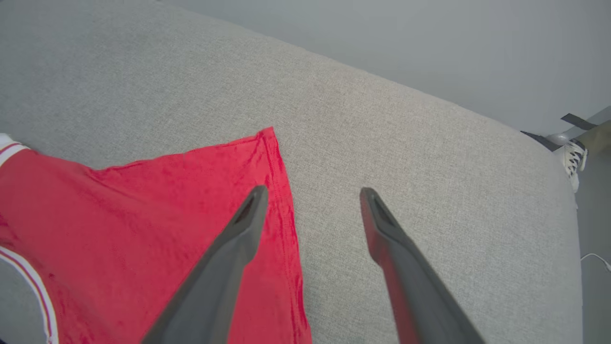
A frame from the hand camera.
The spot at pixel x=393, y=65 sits 56 cm from the camera.
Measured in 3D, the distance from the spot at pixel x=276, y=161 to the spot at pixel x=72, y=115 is 27 cm.
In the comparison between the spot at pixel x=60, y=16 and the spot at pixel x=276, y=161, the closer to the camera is the spot at pixel x=276, y=161.
